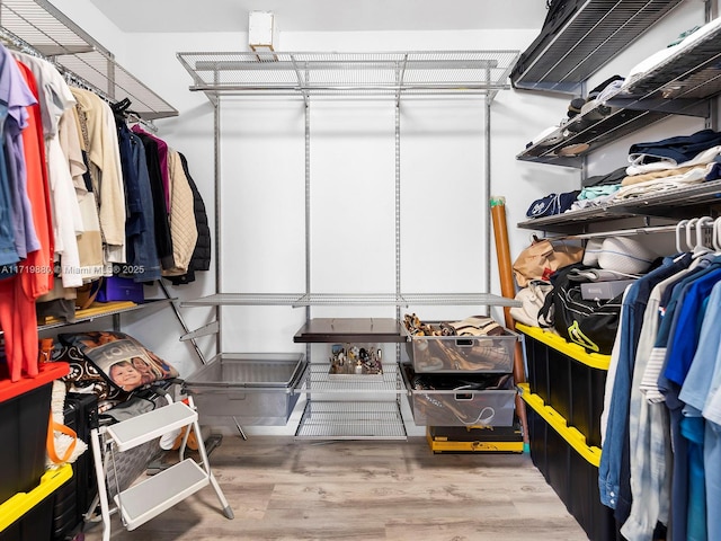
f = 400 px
longest dimension the silver metal rack at (349, 85)
A: 1.03 metres
B: 1.90 metres
C: 3.50 metres
Answer: B
I need the length of the white wire shelf at (353, 74).
A: 1.58 metres
B: 15.50 metres
C: 7.24 metres
D: 3.38 metres
Answer: A
Please report the distance between the lens and the white wire shelf at (353, 74).
A: 2.05 metres
B: 3.26 metres
Answer: A
Distance of the silver metal rack at (349, 85) from the lens?
A: 2.05 metres
B: 4.76 metres
C: 7.25 metres
D: 3.12 metres
Answer: A
